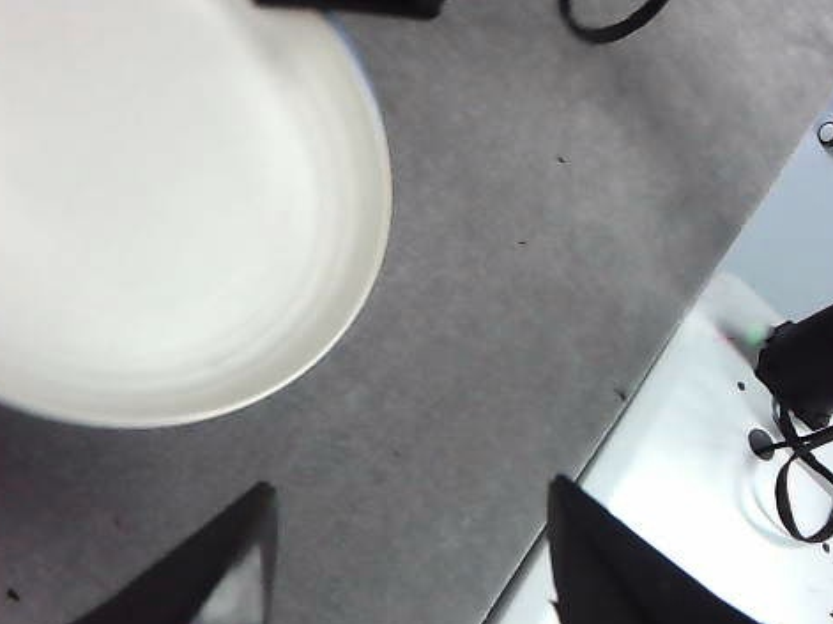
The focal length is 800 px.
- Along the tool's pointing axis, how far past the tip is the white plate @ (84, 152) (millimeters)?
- roughly 200 millimeters
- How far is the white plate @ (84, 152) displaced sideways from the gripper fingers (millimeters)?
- 126 millimeters to the left
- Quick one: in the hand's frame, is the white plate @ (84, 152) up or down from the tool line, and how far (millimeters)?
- 20 millimeters up
